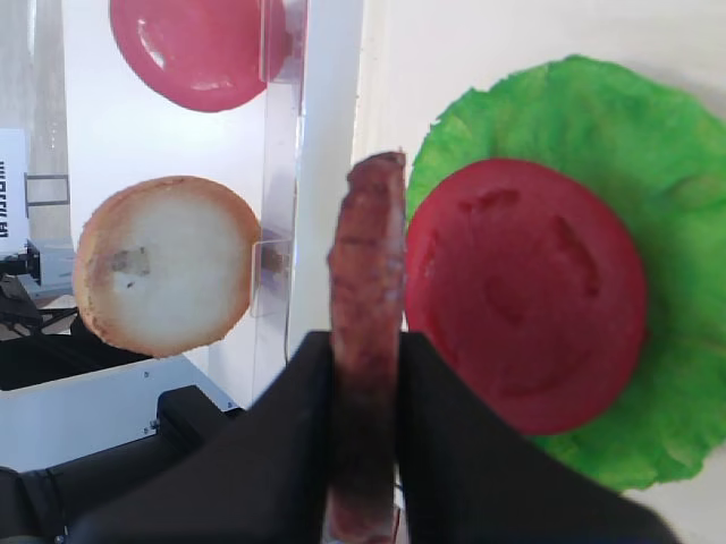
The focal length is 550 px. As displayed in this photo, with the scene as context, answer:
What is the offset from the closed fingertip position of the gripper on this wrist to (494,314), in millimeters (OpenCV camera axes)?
(39, -7, 44)

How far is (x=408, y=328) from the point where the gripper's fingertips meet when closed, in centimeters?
7.5

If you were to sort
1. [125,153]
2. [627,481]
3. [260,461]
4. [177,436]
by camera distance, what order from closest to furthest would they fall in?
[260,461] < [627,481] < [177,436] < [125,153]

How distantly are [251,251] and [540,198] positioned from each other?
7.46 inches

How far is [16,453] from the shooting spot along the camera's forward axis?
0.826m

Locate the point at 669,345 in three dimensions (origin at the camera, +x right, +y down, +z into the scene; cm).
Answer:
(7.4, 2.2, 13.6)

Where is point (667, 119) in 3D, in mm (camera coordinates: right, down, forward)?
(73, -33, 136)

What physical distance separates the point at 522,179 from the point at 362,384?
0.274 ft

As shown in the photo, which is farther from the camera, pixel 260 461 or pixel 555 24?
pixel 555 24

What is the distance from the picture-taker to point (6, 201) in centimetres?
251.5

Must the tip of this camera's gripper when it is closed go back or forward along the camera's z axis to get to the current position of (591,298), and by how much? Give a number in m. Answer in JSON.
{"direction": "forward", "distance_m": 0.019}

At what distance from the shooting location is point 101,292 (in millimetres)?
258

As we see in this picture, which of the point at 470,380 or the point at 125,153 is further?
the point at 125,153

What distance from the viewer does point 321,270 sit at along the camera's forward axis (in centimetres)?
26.8

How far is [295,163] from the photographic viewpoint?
0.854 ft

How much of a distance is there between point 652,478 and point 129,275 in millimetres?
227

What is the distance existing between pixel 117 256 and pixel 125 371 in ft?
2.340

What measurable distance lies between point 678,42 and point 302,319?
0.620 ft

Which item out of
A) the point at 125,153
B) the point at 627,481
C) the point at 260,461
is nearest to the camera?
the point at 260,461

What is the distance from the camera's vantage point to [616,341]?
0.453 feet

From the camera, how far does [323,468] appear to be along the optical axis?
0.101 m

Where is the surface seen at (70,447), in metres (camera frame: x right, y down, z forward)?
(-0.457, 0.298, 0.864)

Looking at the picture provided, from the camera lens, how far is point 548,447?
0.161m

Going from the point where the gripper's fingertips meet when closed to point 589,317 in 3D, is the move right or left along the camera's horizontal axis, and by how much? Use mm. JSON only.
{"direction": "right", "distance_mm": 58}

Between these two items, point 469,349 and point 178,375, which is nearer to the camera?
point 469,349

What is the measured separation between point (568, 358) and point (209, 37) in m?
0.202

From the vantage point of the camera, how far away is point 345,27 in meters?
0.241
